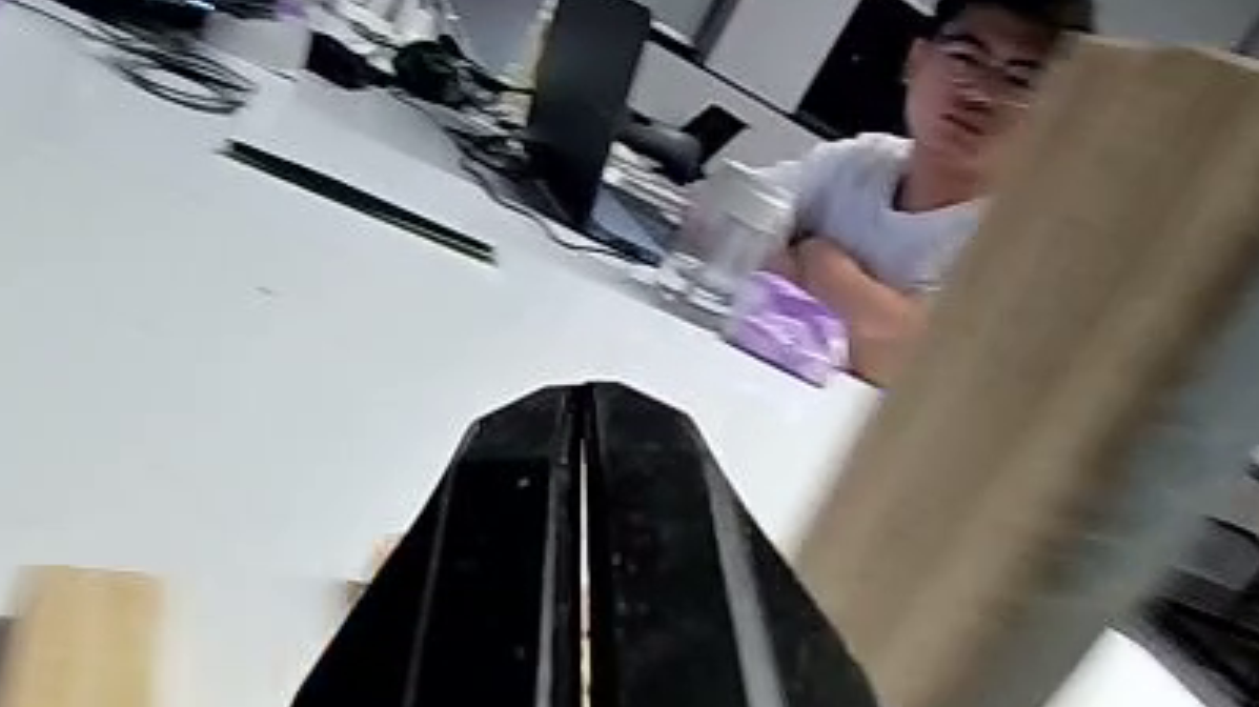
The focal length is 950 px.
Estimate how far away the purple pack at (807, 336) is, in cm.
98.7
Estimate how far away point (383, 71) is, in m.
1.20
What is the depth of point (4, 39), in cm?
66.0
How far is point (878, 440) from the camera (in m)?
0.14
